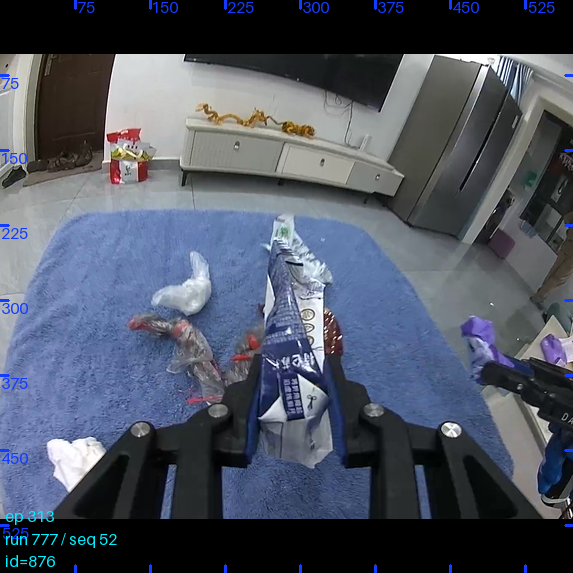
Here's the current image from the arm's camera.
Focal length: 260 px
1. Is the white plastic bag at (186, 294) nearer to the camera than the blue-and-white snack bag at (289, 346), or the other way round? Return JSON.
{"answer": "blue-and-white snack bag"}
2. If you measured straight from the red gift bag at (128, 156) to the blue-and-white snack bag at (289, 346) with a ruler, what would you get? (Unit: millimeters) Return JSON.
{"answer_mm": 1737}
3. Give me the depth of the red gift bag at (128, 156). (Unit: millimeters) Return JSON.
{"answer_mm": 1254}
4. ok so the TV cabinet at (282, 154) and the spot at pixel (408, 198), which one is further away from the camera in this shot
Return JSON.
{"answer": "spot at pixel (408, 198)"}
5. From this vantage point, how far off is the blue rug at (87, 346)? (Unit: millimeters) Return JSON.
{"answer_mm": 206}
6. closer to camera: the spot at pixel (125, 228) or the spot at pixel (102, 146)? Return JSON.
{"answer": "spot at pixel (125, 228)"}
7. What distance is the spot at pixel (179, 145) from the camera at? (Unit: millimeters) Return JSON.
{"answer_mm": 1526}
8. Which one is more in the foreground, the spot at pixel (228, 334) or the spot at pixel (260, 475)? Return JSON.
{"answer": "spot at pixel (260, 475)"}
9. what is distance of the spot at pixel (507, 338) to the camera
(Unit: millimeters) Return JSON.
{"answer_mm": 1323}
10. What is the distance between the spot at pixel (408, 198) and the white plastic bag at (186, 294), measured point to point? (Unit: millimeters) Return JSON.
{"answer_mm": 2295}
